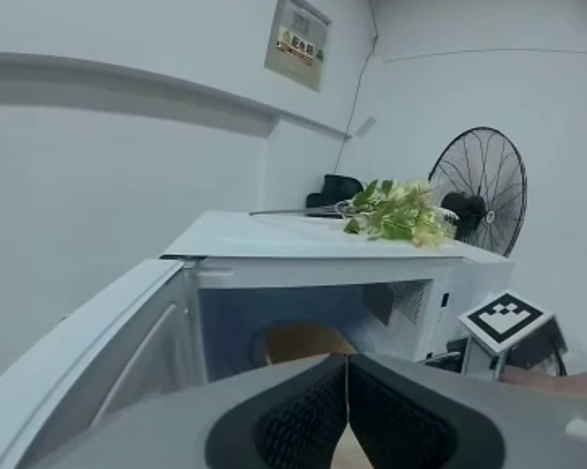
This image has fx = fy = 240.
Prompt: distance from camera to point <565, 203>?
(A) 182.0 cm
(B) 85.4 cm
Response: (B)

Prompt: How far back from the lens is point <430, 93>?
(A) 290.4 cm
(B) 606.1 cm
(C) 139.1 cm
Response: (C)

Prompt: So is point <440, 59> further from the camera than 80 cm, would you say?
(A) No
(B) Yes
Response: (B)

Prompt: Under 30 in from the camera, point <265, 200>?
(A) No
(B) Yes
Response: (A)

